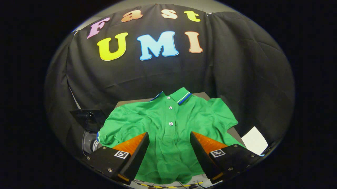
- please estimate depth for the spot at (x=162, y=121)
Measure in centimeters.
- 19.7 centimeters
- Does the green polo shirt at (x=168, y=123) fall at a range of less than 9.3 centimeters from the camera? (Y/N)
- N
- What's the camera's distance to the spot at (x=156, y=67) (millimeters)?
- 759 millimeters
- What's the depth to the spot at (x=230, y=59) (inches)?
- 23.5 inches
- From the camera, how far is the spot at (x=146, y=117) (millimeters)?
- 214 millimeters
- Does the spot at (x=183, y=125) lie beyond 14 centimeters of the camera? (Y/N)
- Y
